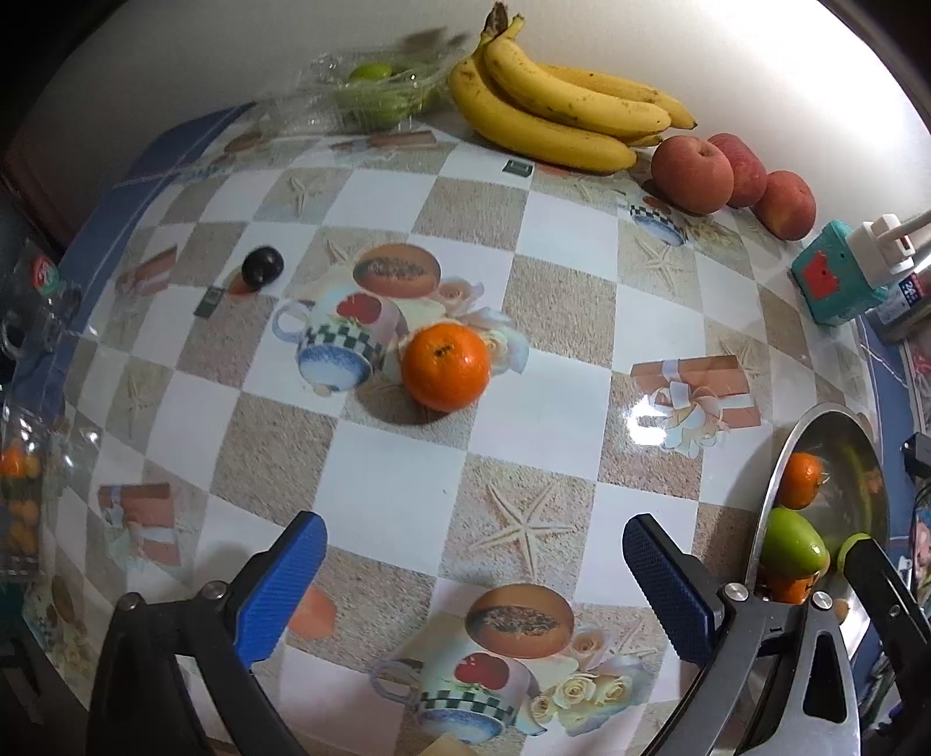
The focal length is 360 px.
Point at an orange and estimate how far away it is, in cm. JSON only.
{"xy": [447, 360], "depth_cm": 14.7}
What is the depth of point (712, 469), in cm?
17.2
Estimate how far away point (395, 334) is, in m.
0.185
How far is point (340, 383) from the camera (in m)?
0.177
